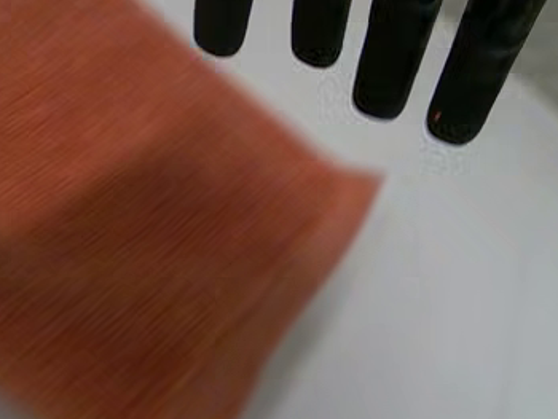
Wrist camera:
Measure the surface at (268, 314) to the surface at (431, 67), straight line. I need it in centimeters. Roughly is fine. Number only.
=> 33
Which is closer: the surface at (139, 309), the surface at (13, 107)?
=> surface at (139, 309)
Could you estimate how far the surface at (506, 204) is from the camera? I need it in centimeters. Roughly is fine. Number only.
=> 41
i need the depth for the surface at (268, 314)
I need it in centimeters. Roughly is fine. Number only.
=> 22
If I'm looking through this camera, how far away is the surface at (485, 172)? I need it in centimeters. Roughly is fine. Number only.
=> 42
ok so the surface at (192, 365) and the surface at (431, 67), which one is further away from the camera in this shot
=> surface at (431, 67)
